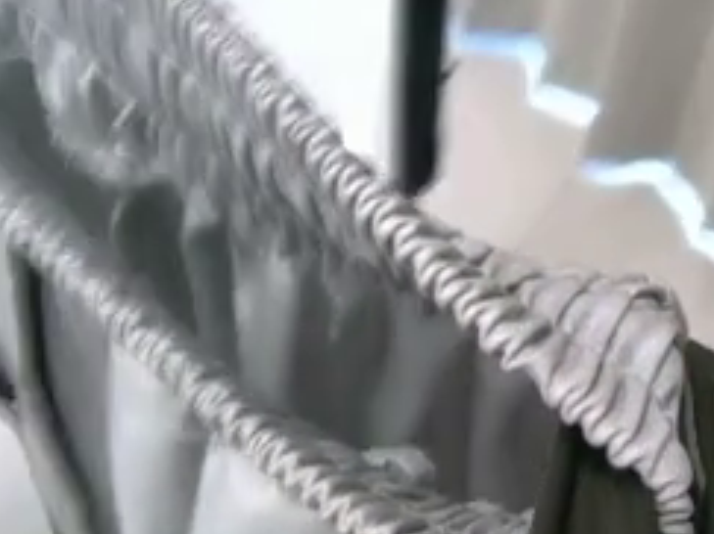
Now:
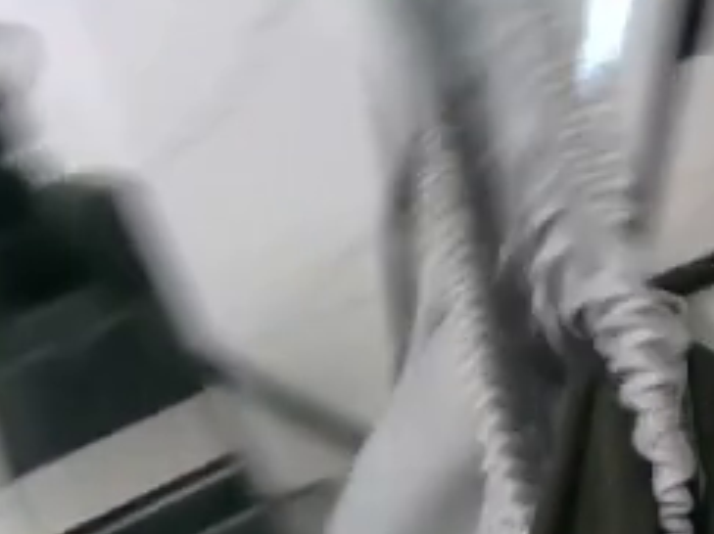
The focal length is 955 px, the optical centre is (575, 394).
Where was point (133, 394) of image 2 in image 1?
out of view
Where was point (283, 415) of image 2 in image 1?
out of view
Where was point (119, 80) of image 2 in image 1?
out of view
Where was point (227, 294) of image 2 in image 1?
out of view
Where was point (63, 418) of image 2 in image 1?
out of view
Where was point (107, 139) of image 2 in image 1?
out of view
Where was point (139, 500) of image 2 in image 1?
out of view
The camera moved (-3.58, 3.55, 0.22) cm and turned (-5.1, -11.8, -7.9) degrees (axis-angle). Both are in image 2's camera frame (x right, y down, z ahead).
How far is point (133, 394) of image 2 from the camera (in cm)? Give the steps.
Same point in image 1: out of view, so can't triangulate
Depth by eye ≈ 62.0 cm
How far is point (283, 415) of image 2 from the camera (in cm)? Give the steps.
Same point in image 1: out of view, so can't triangulate
Depth by eye ≈ 118.7 cm
